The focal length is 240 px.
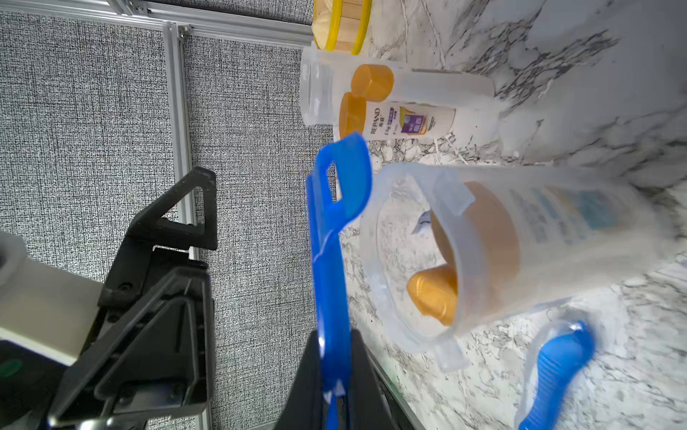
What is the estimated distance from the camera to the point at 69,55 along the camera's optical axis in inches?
21.06

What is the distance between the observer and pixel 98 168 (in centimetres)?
56.0

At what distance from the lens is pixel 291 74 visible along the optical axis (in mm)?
693

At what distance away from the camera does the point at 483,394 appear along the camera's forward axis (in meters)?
0.24

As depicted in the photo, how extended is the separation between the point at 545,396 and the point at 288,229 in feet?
2.01

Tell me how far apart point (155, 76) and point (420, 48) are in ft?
2.05

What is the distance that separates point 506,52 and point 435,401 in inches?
14.60

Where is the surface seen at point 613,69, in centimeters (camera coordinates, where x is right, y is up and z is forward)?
(16.2, 7.5, 13.9)

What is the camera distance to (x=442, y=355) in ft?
0.91

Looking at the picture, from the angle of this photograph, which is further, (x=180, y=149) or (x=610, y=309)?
(x=180, y=149)

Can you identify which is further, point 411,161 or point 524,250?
point 411,161

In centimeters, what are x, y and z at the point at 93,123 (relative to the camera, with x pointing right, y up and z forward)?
(-55.8, 18.3, 55.4)

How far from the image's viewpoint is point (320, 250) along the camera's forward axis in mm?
89

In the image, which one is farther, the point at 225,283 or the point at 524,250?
the point at 225,283

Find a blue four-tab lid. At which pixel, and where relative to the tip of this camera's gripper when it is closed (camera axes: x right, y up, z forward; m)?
[331,242], offset (-0.002, 0.039, -0.008)

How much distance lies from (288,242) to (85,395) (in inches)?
23.84

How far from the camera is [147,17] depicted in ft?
1.82

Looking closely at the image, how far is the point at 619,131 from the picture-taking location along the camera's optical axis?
138 mm

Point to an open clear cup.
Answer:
(483, 253)
